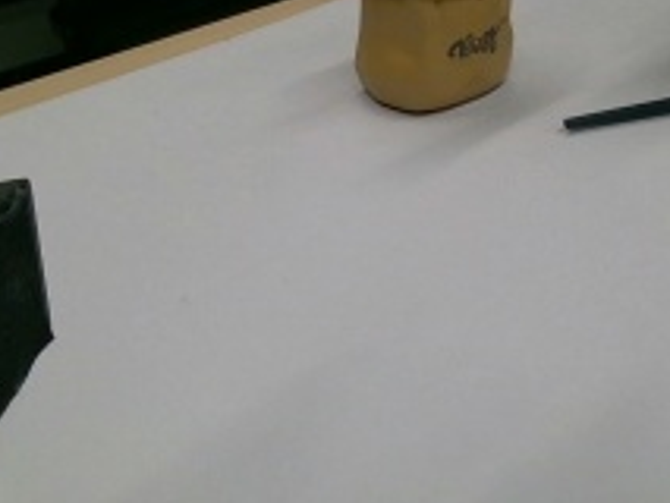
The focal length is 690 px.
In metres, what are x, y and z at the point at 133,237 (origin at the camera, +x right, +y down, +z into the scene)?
(-0.085, -0.006, 0.287)

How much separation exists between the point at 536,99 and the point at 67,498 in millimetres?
285

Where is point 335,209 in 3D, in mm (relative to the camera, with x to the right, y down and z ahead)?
(0, -18, 290)

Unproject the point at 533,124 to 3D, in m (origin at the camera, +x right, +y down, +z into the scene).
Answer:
(0.098, -0.063, 0.335)

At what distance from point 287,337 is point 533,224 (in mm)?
109

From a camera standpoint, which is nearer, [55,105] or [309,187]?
[309,187]

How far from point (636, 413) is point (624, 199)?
111 mm

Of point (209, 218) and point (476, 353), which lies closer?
point (476, 353)

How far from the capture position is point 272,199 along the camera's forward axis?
0.300 meters

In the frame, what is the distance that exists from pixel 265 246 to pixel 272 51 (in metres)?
0.216

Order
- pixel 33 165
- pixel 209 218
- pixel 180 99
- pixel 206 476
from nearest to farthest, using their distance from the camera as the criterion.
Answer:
pixel 206 476 → pixel 209 218 → pixel 33 165 → pixel 180 99

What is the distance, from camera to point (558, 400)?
0.661 feet

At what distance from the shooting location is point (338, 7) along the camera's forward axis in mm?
507

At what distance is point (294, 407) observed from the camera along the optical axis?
208 millimetres

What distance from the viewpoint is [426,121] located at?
0.347 meters

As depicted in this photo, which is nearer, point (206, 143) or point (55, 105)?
point (206, 143)

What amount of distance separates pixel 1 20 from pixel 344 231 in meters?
1.564

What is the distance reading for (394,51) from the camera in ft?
1.115

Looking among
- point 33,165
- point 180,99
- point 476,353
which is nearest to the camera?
point 476,353

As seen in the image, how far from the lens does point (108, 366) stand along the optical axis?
0.746 feet

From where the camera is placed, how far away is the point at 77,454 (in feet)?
0.657

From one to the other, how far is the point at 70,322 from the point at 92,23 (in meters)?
1.164

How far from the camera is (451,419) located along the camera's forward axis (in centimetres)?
19.9
